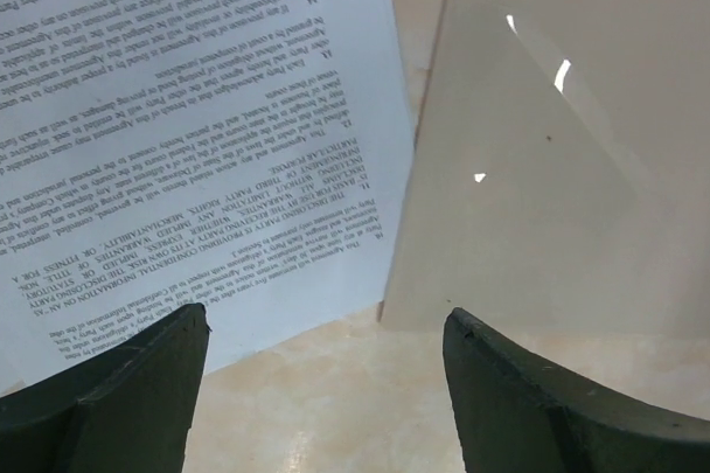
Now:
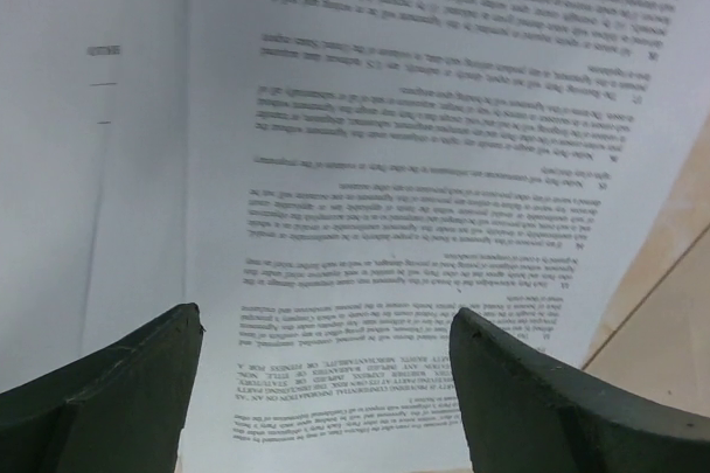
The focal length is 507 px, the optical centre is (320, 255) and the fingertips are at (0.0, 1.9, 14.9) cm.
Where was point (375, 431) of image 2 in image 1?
[216, 302]
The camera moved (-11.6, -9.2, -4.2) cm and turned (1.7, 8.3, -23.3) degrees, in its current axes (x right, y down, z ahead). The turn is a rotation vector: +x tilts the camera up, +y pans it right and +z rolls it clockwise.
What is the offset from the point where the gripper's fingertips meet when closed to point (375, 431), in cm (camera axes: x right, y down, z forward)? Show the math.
Match in image 1: (216, 302)
Lens distortion: small
With the camera's turn undone = (216, 302) rotated by (-1.7, -8.3, 23.3) degrees = (124, 257)
Parallax in x = 124 - 375 = -251 px
Pixels from centre = 124 - 320 = -196 px
Depth = (focal length · move right - pixels from centre · move ahead) / parallax = (507 · (-11.6) - (-196) · (-4.2)) / (-251) = (-5881.2 - 823.2) / (-251) = -6704.4 / (-251) = 26.7 cm
Right of the camera = (x - centre x) · depth / focal length = (375 - 320) · 26.7 / 507 = 2.9 cm
Down from the camera = (y - centre y) · depth / focal length = (431 - 255) · 26.7 / 507 = 9.3 cm
Offset = (right, down, depth) - fingertips = (2.9, 9.3, 26.7) - (0.0, 1.9, 14.9) = (2.9, 7.4, 11.8) cm
Between the fingers? no
